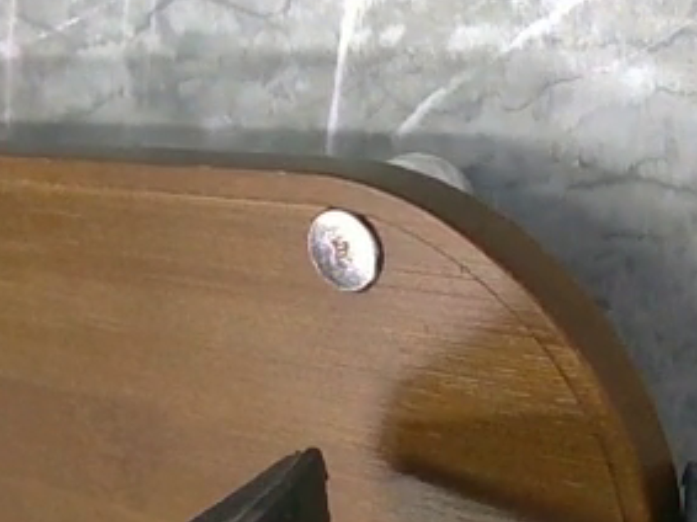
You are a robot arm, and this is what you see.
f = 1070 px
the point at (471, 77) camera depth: 16 centimeters
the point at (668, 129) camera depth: 15 centimeters
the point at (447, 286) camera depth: 14 centimeters
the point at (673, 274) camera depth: 15 centimeters
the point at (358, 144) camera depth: 18 centimeters
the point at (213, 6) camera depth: 19 centimeters
